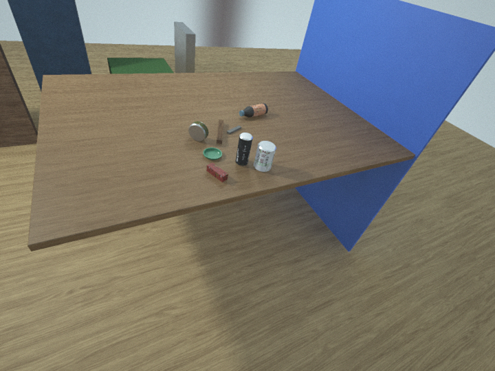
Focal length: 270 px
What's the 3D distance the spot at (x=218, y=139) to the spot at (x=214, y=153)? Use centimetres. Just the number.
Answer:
8.9
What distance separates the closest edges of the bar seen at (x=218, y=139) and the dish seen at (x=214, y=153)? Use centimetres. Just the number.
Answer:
5.6
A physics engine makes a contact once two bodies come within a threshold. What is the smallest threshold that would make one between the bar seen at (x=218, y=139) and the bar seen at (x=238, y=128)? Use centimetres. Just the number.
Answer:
1.8
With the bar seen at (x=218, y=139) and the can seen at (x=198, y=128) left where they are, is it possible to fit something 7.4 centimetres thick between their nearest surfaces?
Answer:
no
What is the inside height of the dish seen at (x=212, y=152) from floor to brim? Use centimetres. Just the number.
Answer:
1.1
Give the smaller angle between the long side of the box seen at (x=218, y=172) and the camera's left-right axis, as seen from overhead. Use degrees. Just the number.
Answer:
41
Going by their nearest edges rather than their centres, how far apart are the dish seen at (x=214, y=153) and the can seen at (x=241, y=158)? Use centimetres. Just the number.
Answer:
6.1
